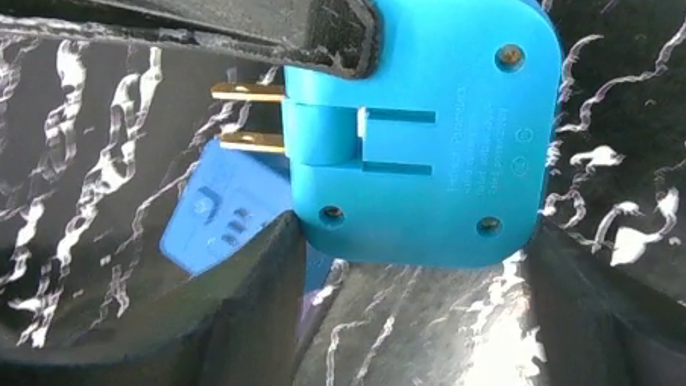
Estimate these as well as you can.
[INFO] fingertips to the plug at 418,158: 3 cm
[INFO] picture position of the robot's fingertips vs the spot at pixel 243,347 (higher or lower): higher
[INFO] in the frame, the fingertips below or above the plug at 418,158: below
